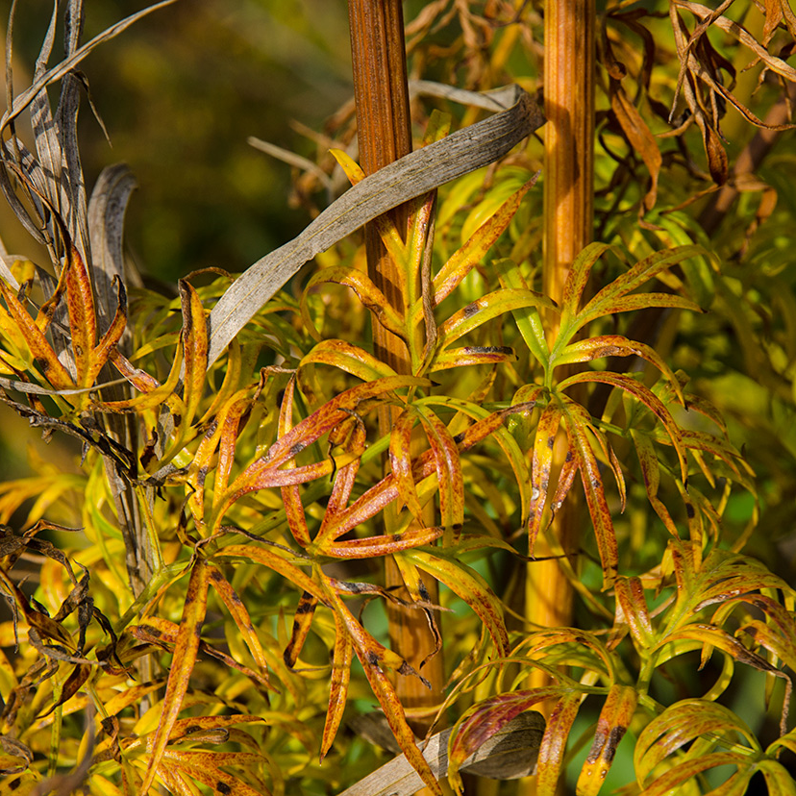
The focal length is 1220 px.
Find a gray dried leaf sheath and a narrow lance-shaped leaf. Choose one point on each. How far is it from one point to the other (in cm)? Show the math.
Gray dried leaf sheath: at (379, 201), depth ≈ 35.2 cm
Narrow lance-shaped leaf: at (180, 665), depth ≈ 33.0 cm
Gap in the image plane ≈ 14.0 cm
Depth gap = 35.2 - 33.0 = 2.2 cm
Total distance = √(gap in the image plane² + depth gap²) = √(14.0² + 2.2²) = 14.2 cm
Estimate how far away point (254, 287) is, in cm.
35.7
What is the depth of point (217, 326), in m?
0.361
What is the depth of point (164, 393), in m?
0.358
